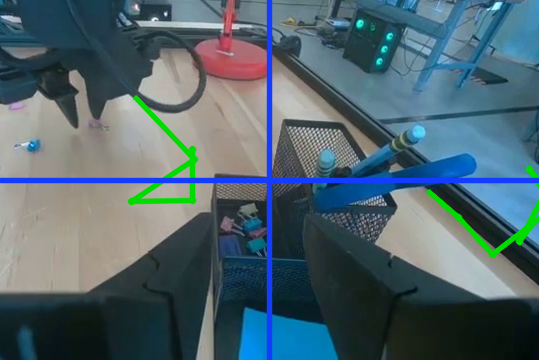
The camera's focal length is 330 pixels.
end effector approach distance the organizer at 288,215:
0.156 metres.
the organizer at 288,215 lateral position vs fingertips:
Right 0.038 metres.
